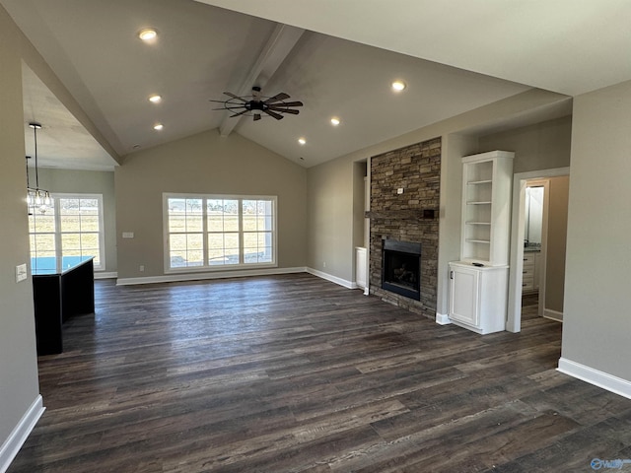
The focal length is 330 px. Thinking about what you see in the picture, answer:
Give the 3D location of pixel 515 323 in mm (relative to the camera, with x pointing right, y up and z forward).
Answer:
(2686, -1174, 4492)

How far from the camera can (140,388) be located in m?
3.01

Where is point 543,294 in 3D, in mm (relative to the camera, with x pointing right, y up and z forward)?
(3527, -891, 5160)

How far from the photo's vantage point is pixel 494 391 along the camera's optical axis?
295cm

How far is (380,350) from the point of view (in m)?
3.87

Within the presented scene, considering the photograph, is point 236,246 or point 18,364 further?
point 236,246

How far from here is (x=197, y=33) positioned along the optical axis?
336cm

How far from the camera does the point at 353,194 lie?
7055 mm

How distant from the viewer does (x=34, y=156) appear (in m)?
6.46

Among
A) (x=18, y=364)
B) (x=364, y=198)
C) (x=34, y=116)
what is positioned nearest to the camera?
(x=18, y=364)

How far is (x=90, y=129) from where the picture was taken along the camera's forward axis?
179 inches

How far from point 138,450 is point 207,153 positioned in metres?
7.06

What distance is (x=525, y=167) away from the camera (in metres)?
4.30

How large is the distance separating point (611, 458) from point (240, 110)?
6.51m

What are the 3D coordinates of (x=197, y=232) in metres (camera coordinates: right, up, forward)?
(-2.93, 0.11, 8.30)

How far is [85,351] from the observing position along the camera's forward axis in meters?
3.83

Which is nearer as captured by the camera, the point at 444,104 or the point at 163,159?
the point at 444,104

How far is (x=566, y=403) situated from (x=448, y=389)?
913 mm

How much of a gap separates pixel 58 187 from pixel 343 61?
7496 millimetres

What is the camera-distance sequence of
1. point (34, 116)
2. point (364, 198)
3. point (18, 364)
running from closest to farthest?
point (18, 364), point (34, 116), point (364, 198)

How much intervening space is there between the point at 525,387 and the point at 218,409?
8.87 ft

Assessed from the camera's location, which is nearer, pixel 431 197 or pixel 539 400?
pixel 539 400

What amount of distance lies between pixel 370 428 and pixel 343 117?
4.65 m
